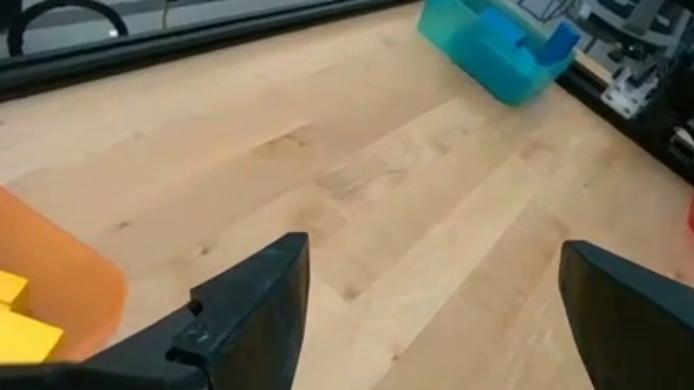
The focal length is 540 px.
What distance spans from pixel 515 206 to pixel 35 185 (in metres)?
0.394

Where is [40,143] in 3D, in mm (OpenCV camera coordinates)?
(-202, -34, 369)

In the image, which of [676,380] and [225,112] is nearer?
[676,380]

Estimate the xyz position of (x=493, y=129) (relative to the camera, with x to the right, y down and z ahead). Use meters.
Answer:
(0.168, -0.076, 0.597)

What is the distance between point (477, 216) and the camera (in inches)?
18.92

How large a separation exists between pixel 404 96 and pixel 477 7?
0.270m

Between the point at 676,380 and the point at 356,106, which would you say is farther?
the point at 356,106

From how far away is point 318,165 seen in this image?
1.479 ft

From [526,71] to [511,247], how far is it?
253mm

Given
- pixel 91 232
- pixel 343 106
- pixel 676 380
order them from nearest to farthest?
1. pixel 676 380
2. pixel 91 232
3. pixel 343 106

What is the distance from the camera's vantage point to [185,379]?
0.192 feet

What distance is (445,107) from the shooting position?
59.0 cm

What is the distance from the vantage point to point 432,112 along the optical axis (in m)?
0.574

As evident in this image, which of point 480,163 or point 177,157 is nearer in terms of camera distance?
point 177,157

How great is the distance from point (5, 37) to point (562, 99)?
59.01 inches

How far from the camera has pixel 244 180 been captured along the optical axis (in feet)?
1.344

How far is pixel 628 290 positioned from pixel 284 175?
1.188ft

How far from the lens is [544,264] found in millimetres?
469

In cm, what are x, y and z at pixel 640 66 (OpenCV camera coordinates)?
(47.0, -20.6, 81.0)

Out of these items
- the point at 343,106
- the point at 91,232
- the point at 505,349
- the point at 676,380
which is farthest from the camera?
the point at 343,106

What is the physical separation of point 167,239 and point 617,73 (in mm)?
757

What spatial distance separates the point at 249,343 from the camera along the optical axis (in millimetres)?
72

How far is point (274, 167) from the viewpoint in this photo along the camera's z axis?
16.93 inches
